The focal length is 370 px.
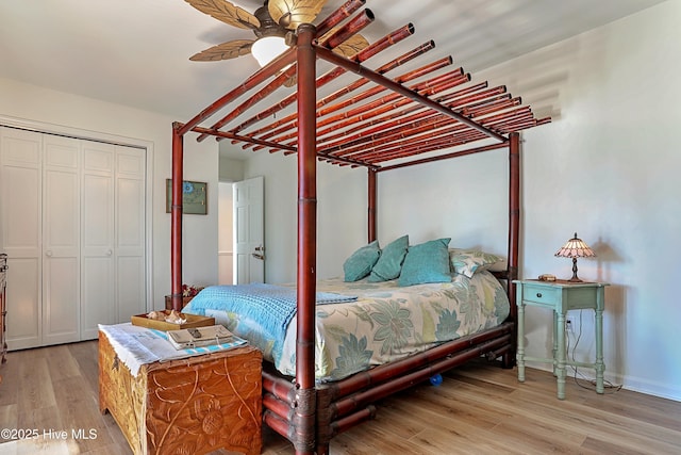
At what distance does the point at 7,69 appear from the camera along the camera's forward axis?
3.16 metres

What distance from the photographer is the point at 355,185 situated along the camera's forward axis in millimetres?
4320

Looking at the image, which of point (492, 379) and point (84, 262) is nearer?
point (492, 379)

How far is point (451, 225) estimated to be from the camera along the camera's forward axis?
3.41 m

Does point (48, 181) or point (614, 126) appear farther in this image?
point (48, 181)

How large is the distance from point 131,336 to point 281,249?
11.5ft

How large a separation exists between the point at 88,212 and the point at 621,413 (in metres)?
4.61

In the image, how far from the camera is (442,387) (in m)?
2.53

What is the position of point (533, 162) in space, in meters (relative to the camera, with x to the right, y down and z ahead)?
(1.54, -0.52, 2.96)

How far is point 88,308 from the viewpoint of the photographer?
377cm

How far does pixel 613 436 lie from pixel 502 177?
1.92m

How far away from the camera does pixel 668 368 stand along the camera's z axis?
7.63 feet

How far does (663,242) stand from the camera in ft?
7.77

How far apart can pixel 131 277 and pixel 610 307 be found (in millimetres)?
4365

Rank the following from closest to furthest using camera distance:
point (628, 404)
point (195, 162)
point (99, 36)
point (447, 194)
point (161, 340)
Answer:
point (161, 340), point (628, 404), point (99, 36), point (447, 194), point (195, 162)

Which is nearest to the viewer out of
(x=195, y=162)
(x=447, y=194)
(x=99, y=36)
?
(x=99, y=36)

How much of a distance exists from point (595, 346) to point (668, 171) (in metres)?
1.25

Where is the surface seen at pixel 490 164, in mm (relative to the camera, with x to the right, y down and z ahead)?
(1278, -537, 3186)

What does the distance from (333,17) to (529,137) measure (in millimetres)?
2249

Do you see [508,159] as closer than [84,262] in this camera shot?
Yes

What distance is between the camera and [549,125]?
2.87 m

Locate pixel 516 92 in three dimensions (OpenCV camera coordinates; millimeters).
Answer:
(1448, -1111, 3064)

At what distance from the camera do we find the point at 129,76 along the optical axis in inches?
128
